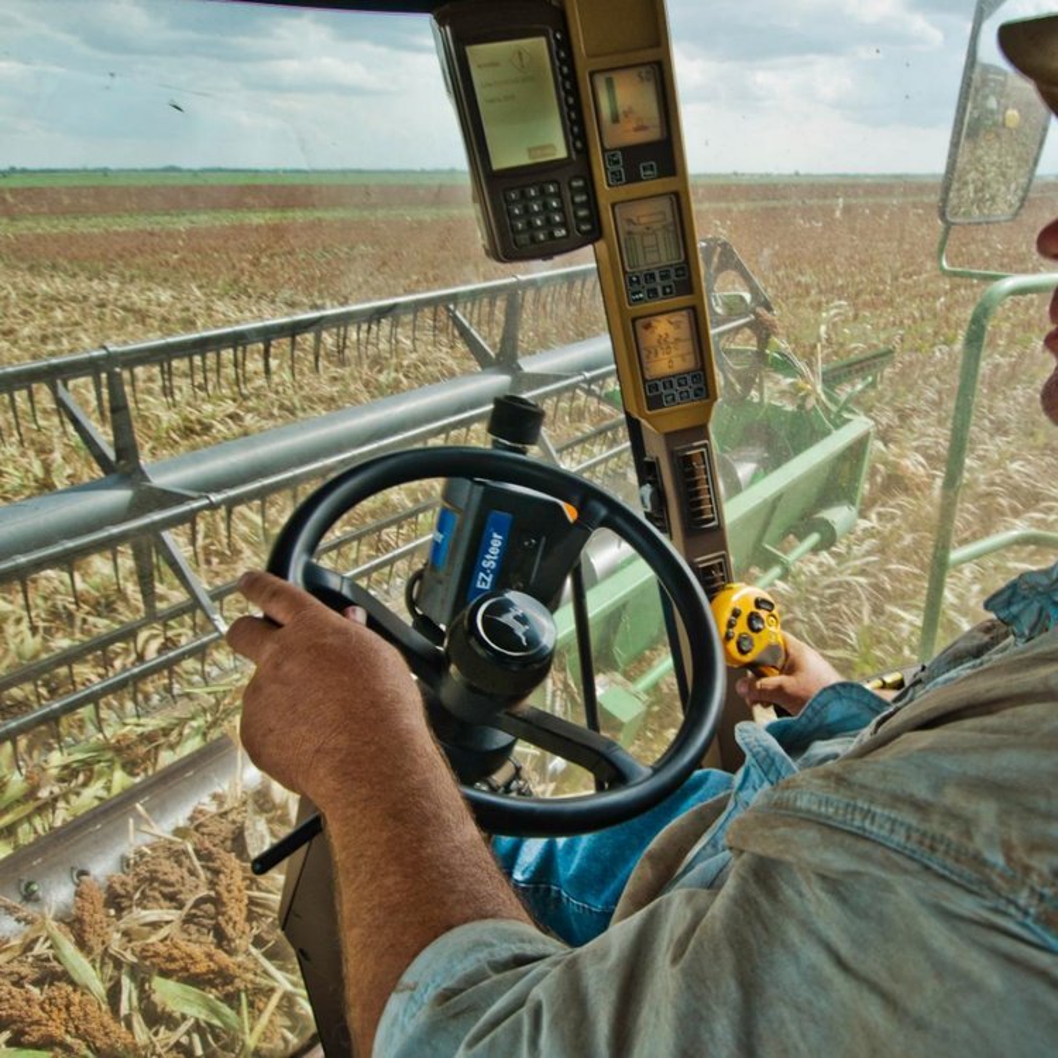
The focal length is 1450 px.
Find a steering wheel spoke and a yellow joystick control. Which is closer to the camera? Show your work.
Steering wheel spoke: pixel (573, 745), depth ≈ 136.3 cm
Yellow joystick control: pixel (749, 629), depth ≈ 175.8 cm
Compare the depths: 136.3 < 175.8
Answer: steering wheel spoke
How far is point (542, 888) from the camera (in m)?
1.448
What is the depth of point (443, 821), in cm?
113.1
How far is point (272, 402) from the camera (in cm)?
150.4
